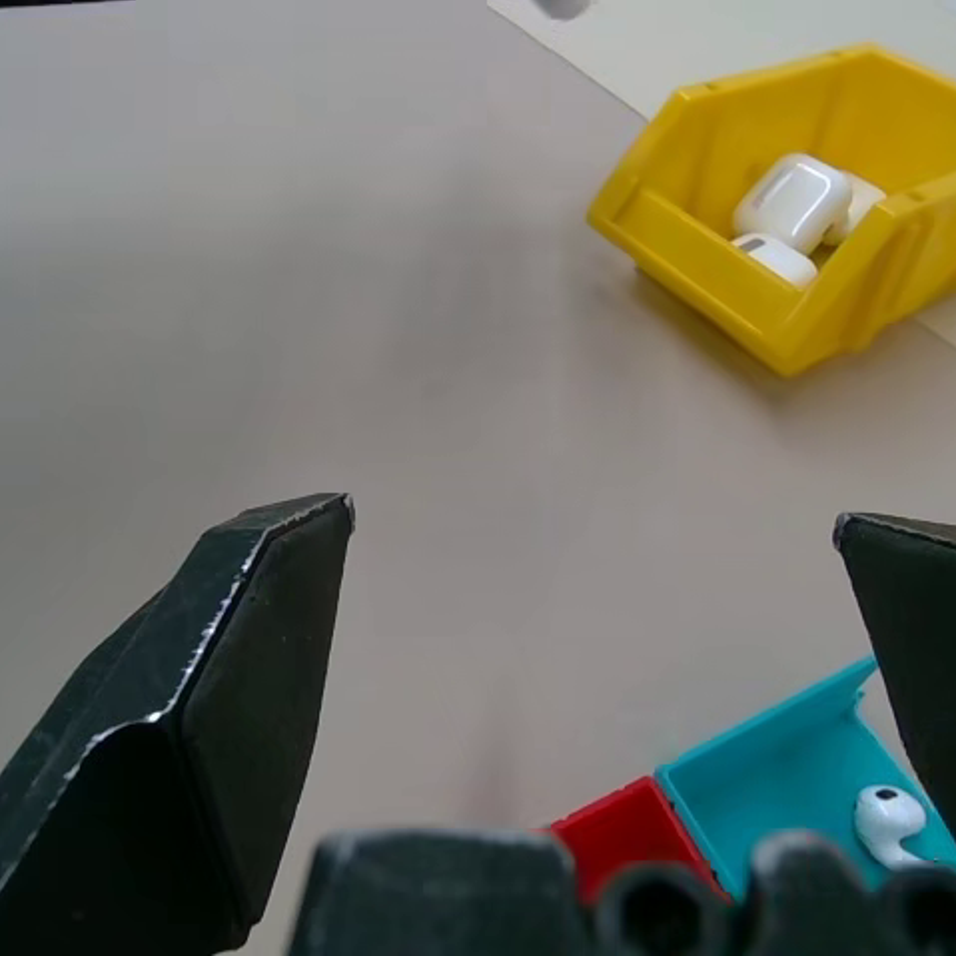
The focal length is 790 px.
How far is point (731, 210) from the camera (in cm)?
38.2
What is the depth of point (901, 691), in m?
0.088
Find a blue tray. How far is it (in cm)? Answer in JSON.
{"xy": [793, 767], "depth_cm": 19.4}
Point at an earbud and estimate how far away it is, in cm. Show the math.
Position in the image: (891, 815)
Endpoints: (855, 827), (923, 827)
Apparent span = 923 - 855 = 68 px
Actual span ≈ 1.5 cm
Distance from the camera = focal length * actual span / apparent span = 790 * 1.5 / 68 = 17.4 cm
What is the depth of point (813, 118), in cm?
38.5
